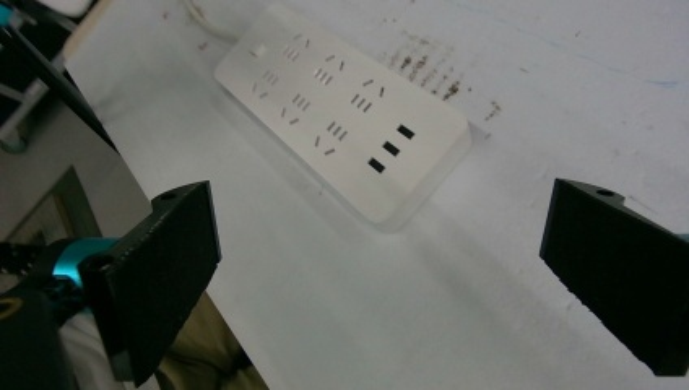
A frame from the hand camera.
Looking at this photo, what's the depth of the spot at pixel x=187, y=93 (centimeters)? Around 36.2 centimeters.
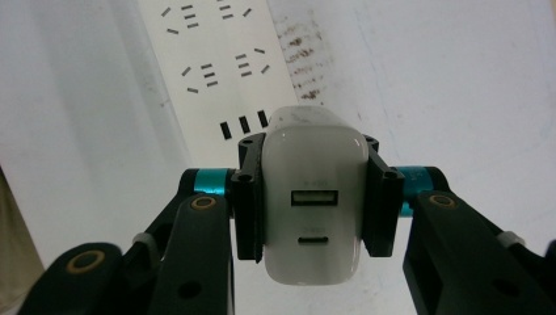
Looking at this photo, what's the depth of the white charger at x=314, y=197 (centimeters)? Around 8.8 centimeters.
